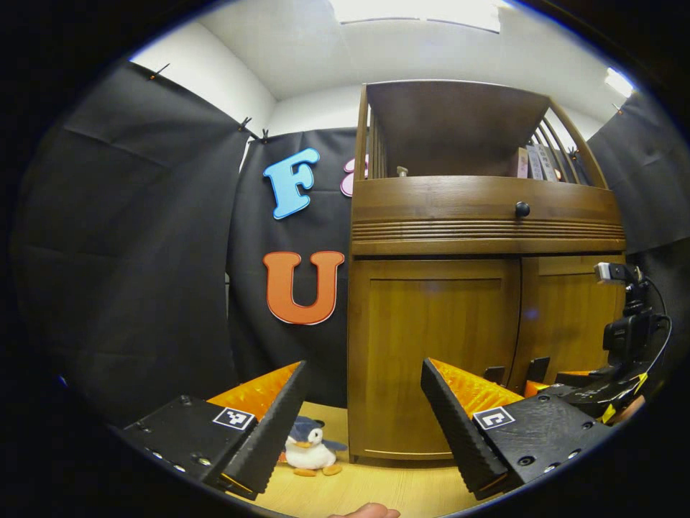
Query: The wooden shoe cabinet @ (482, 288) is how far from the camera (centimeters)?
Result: 26.8 cm
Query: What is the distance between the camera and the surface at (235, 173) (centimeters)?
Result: 74.8 cm
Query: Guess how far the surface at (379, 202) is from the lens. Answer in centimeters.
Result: 31.7 cm
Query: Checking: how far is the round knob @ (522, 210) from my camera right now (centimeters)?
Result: 24.3 cm
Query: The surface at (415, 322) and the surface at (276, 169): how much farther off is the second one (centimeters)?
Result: 51.3 cm
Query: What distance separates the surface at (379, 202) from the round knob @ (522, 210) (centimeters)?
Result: 21.1 cm
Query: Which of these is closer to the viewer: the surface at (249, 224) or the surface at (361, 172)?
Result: the surface at (361, 172)
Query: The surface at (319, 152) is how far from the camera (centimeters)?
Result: 80.3 cm
